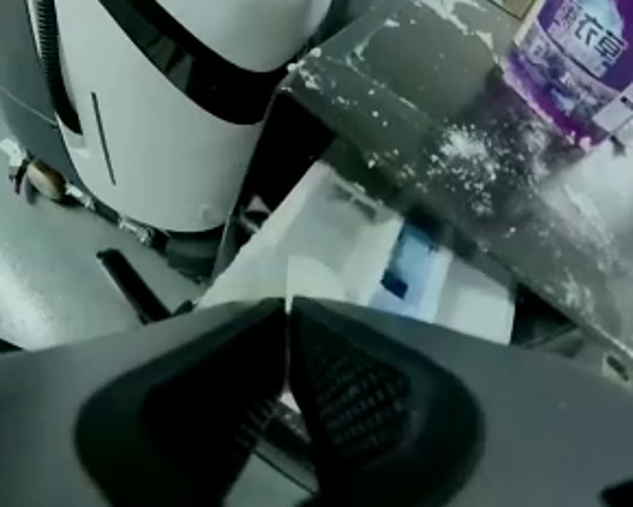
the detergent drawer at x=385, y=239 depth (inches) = 8.1
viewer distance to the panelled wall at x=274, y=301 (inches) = no panelled wall in view
